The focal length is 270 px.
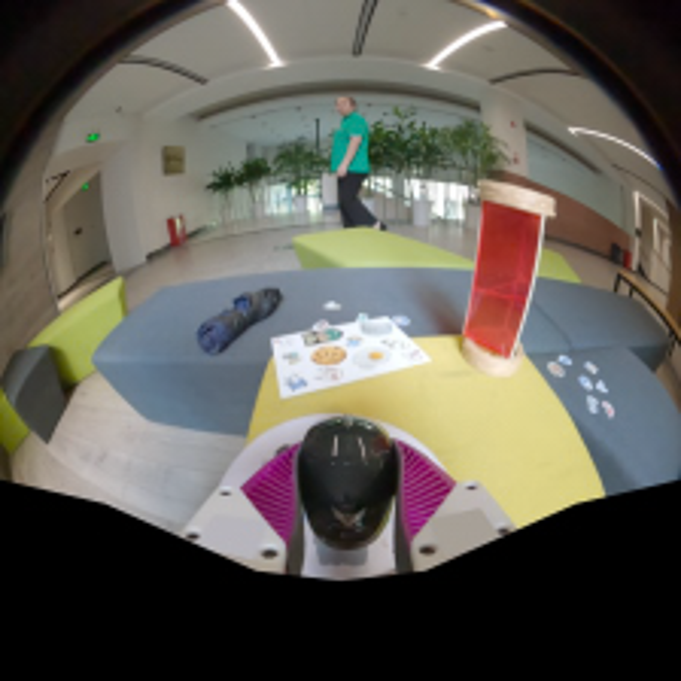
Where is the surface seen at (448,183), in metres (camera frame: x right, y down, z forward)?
(2.031, -2.947, 4.099)

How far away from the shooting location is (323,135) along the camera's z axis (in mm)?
5061

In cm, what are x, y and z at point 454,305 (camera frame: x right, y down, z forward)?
(27.6, -8.3, 60.5)

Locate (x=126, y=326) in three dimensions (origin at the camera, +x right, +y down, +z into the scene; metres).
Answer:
(-0.688, -0.041, 0.640)

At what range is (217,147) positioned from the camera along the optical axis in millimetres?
4782

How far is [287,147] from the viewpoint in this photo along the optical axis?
197.53 inches

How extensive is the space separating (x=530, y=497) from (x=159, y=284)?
309.3 cm

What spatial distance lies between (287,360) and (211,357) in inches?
8.51

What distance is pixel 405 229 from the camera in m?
3.43

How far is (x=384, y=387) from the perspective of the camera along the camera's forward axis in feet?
1.07

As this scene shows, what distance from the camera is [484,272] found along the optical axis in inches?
11.85

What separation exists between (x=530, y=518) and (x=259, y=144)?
7.48 m

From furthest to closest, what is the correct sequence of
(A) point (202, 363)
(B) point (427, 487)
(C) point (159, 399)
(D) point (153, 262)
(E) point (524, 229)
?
1. (D) point (153, 262)
2. (C) point (159, 399)
3. (A) point (202, 363)
4. (E) point (524, 229)
5. (B) point (427, 487)

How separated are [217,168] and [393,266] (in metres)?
6.61

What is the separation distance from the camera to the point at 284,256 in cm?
254.8

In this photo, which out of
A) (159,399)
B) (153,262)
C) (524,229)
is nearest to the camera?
(524,229)

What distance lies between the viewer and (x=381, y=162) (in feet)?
10.27

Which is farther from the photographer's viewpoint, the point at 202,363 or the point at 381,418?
the point at 202,363

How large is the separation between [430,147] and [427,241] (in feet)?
5.75

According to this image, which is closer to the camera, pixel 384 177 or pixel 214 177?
pixel 384 177

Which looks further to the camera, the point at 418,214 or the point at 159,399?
the point at 418,214

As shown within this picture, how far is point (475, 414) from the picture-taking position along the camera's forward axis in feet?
0.91

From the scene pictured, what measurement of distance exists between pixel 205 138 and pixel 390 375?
275.99 inches
